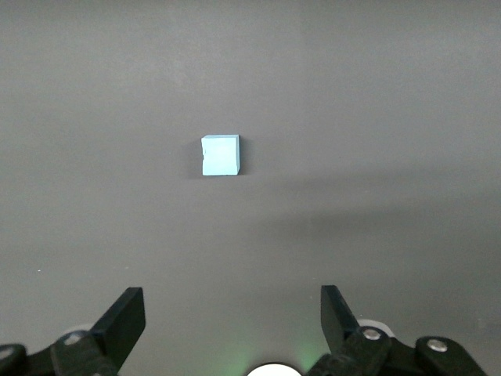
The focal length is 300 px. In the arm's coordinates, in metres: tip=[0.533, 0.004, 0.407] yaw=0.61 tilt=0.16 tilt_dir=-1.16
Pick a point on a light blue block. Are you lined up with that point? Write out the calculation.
Light blue block: at (220, 148)
Spot straight below the gripper: (254, 170)
Offset right in the picture: about -0.054 m
Offset up in the picture: about 0.047 m
Picture right, in the arm's axes = (cos(yaw), sin(yaw)) = (cos(0.61), sin(0.61)) = (0.820, 0.573)
Picture up, in the arm's axes = (-sin(yaw), cos(yaw)) = (-0.573, 0.820)
Move = offset right * picture right + offset up * picture up = -0.054 * (0.820, 0.573) + 0.047 * (-0.573, 0.820) = (-0.071, 0.008) m
New position = tip + move = (0.533, 0.004) + (-0.071, 0.008) = (0.462, 0.012) m
Distance to move = sqrt((-0.071)^2 + 0.008^2) = 0.071 m
Lined up (within 0.02 m)? 0.071 >= 0.02, so no
